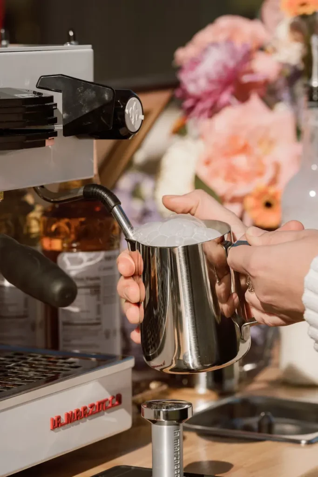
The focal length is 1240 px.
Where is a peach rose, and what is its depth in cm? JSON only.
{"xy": [247, 150], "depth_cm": 123.9}
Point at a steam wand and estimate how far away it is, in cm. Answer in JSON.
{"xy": [91, 195], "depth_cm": 95.7}
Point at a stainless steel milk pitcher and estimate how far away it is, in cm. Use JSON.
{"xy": [182, 295], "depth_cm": 86.8}
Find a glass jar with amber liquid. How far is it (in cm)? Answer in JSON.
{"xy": [89, 271], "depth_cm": 106.4}
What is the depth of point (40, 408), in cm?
91.6
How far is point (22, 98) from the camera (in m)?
0.864
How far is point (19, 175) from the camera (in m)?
0.895
